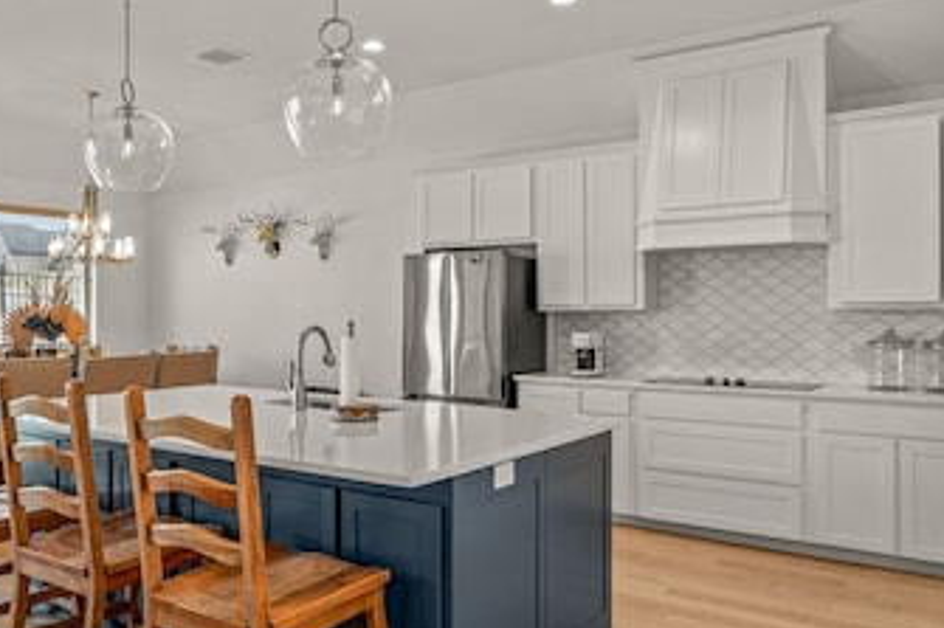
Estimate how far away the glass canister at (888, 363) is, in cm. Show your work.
Opposite edges: (891, 328), (891, 391)
Real span ≈ 33.6 cm
Span in the image = 391 - 328 = 63 px
Focal length ≈ 860 px
Distance from the camera = focal length × real span / span in the image = 860 × 33.6 / 63 = 458.7 cm
